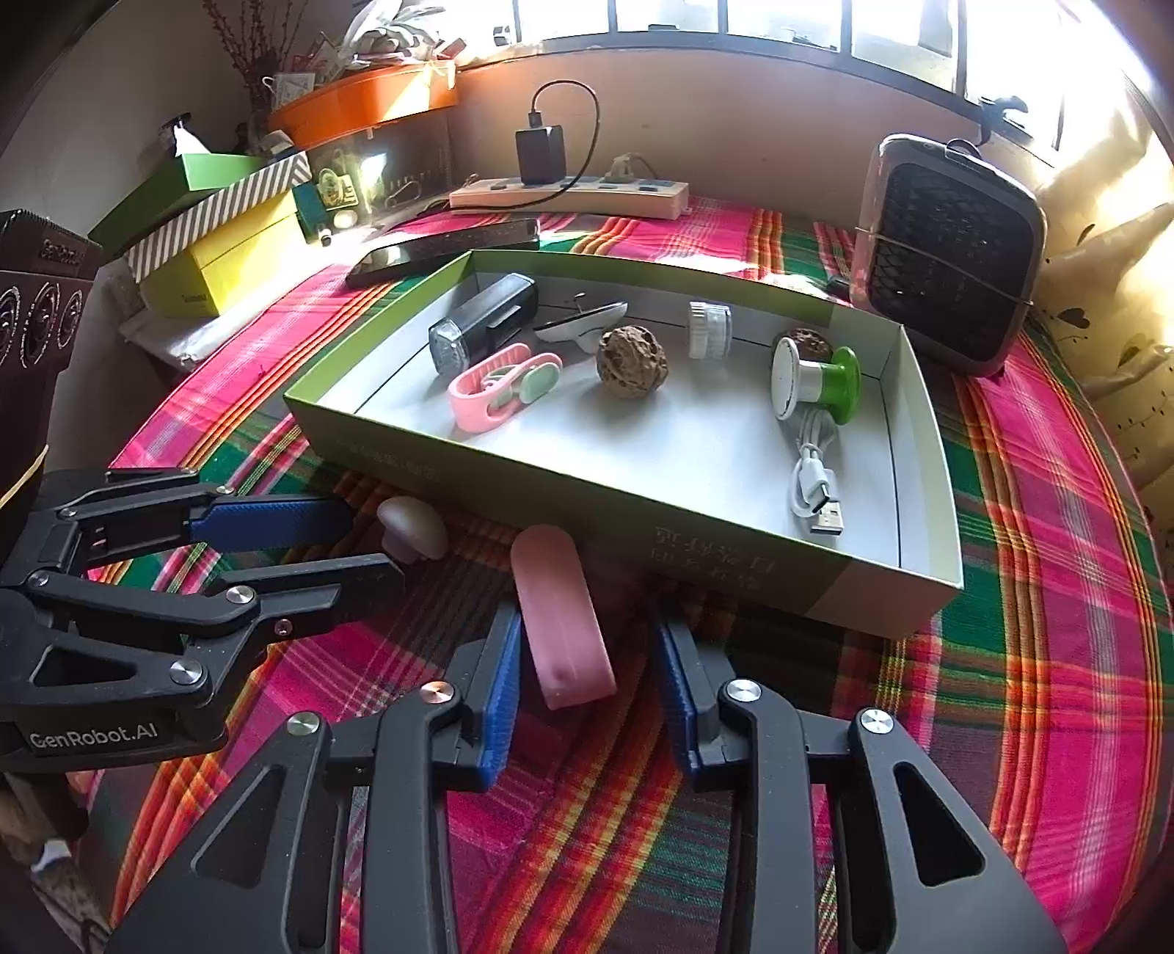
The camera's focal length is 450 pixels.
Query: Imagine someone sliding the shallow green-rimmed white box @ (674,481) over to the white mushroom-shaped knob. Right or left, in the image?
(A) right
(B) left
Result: (B)
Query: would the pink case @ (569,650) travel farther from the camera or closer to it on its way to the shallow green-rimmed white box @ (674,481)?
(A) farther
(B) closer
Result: (A)
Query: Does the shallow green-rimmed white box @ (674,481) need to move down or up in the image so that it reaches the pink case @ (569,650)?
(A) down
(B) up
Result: (A)
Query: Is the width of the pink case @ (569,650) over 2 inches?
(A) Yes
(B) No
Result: (B)
